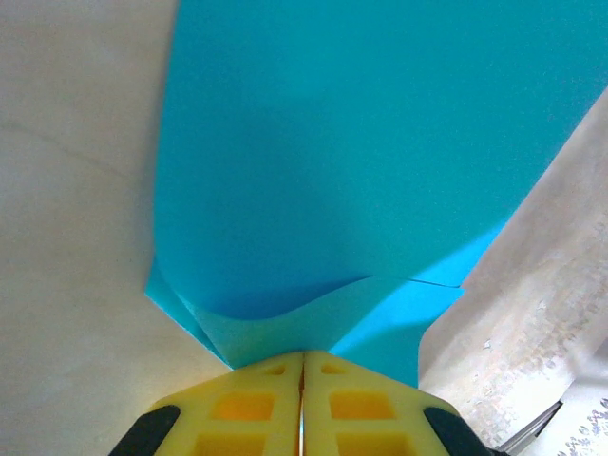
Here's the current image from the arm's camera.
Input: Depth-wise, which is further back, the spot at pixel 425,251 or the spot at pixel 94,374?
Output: The spot at pixel 425,251.
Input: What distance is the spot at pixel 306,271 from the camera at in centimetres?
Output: 8.0 centimeters.
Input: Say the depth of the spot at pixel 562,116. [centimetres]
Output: 11.2 centimeters.
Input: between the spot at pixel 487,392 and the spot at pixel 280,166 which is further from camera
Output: The spot at pixel 487,392.
